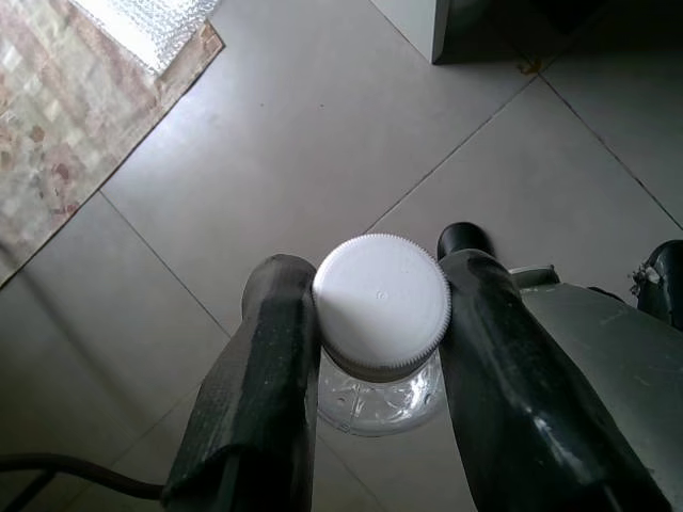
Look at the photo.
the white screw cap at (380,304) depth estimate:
0.081 m.
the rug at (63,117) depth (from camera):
0.686 m.
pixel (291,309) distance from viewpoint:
0.072 m.
